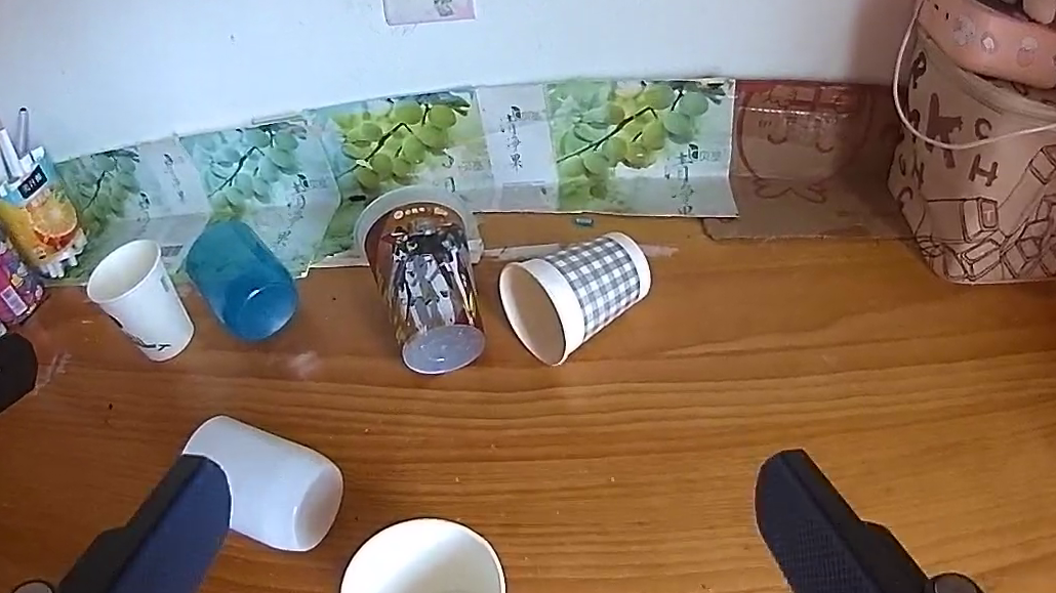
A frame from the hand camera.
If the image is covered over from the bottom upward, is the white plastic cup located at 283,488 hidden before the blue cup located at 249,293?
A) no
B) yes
B)
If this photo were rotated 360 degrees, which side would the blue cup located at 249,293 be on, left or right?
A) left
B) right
A)
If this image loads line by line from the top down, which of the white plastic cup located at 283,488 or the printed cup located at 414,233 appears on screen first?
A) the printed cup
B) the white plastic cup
A)
